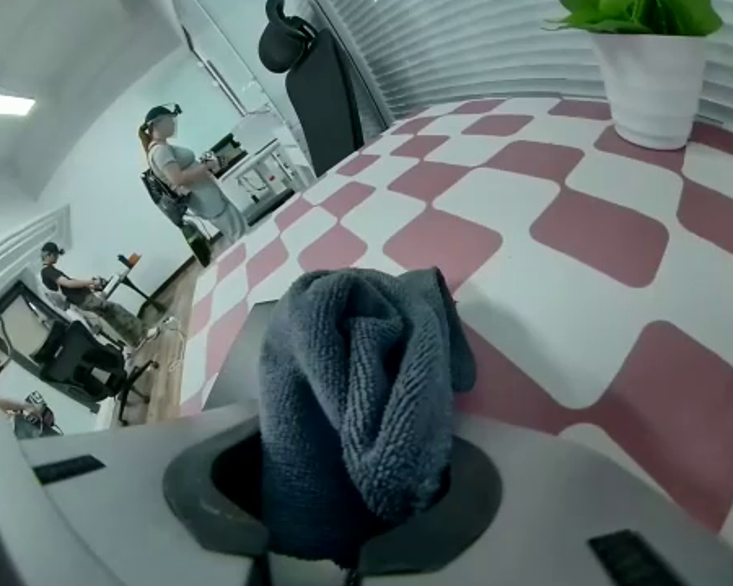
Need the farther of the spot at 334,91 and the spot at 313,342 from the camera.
the spot at 334,91

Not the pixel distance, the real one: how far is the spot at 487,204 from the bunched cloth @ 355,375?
18.2 cm

